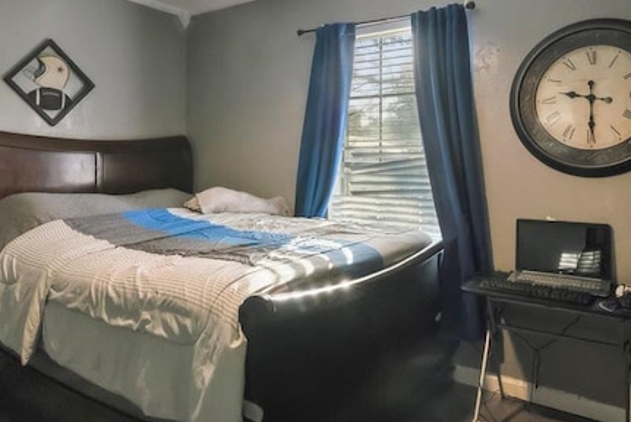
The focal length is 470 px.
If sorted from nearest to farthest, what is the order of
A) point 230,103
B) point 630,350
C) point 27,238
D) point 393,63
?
point 630,350
point 27,238
point 393,63
point 230,103

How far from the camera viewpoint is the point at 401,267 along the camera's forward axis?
79.2 inches

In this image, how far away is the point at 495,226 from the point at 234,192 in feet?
5.67

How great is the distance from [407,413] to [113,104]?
288 cm

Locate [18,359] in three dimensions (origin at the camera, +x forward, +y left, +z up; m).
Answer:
(2.26, 1.35, -0.67)

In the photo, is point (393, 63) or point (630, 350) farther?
point (393, 63)

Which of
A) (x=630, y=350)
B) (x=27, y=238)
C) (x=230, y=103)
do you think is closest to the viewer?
(x=630, y=350)

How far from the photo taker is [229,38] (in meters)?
3.66

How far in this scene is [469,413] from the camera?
2444mm

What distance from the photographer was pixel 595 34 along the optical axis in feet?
7.17

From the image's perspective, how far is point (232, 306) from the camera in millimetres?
1457

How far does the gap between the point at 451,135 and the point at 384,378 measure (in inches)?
53.3

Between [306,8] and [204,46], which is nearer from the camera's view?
[306,8]

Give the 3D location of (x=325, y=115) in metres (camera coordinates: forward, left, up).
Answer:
(3.09, -0.07, 0.64)

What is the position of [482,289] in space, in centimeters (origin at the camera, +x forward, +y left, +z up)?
(221, -78, -36)

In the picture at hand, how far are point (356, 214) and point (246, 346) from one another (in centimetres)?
193

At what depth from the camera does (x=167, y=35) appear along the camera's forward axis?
382 cm

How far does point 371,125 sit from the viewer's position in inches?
122

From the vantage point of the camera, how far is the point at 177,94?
12.9 ft

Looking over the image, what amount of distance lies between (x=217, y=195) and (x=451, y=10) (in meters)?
1.88

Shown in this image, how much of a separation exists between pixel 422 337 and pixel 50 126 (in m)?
2.72

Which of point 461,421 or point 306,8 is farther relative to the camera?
point 306,8

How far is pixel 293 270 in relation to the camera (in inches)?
68.1
